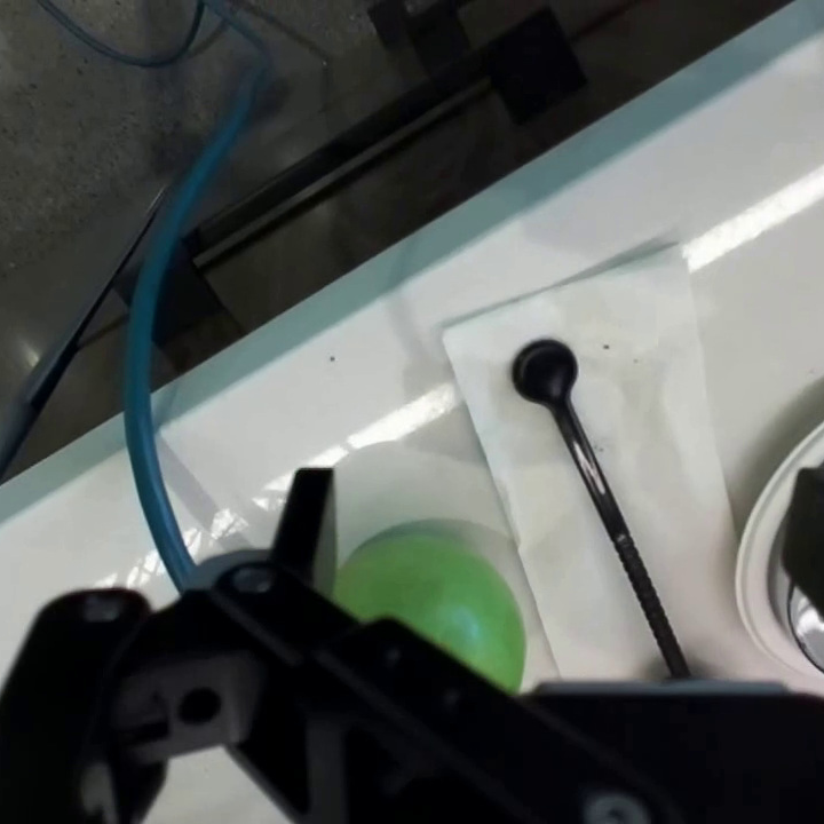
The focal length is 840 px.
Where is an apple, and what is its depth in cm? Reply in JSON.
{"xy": [452, 605], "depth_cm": 26.0}
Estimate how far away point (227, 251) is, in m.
0.36
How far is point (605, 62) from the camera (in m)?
0.34
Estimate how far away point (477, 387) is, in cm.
27.2
